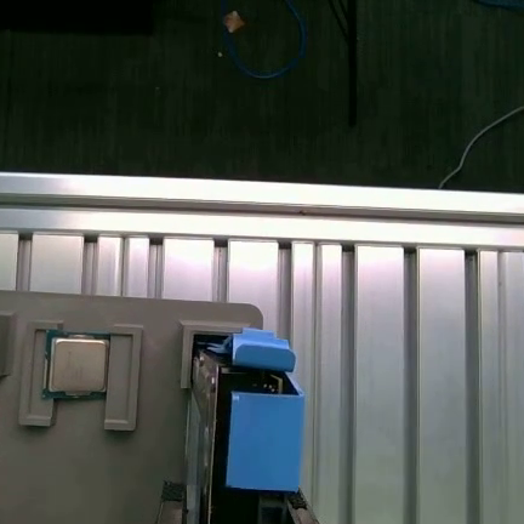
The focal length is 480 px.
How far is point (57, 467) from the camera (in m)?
0.270
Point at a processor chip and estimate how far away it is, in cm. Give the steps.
Position in the image: (75, 357)
Opposite edges: (77, 335), (77, 396)
Size in the image = 396 − 335 = 61 px
True size ≈ 3.4 cm
Depth = focal length × true size ÷ size in the image = 480 × 3.4 ÷ 61 = 26.8 cm
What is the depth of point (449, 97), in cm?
117.0
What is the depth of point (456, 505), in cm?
28.6
